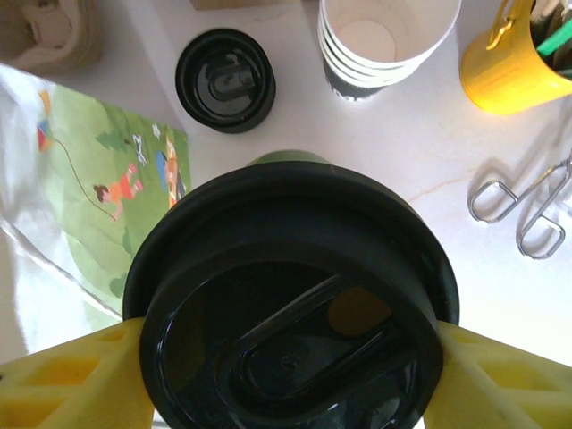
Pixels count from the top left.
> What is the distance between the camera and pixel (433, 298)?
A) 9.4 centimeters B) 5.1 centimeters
A
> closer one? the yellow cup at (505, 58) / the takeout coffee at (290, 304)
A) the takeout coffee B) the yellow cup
A
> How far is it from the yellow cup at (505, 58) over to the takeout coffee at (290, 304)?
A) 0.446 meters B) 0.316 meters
B
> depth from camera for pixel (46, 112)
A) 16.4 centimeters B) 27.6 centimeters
A
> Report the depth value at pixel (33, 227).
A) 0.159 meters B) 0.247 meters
A
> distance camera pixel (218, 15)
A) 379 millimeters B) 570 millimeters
A
